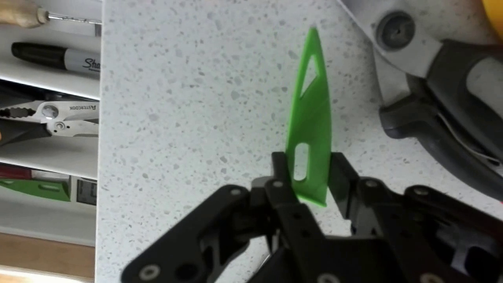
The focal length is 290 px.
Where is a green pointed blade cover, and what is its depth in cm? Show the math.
Location: (314, 117)
Edges: (289, 115), (331, 118)
Size in the image = √((331 - 289)² + (118 - 115)²) = 42 px
Physical size ≈ 2.3 cm
Depth = focal length · physical size / size in the image = 290 · 2.3 / 42 = 15.9 cm
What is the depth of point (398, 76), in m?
0.159
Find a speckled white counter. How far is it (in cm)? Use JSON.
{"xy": [189, 117], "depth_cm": 17.3}
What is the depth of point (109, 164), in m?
0.184
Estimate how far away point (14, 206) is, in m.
0.365
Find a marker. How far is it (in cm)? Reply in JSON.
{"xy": [55, 56], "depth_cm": 29.1}
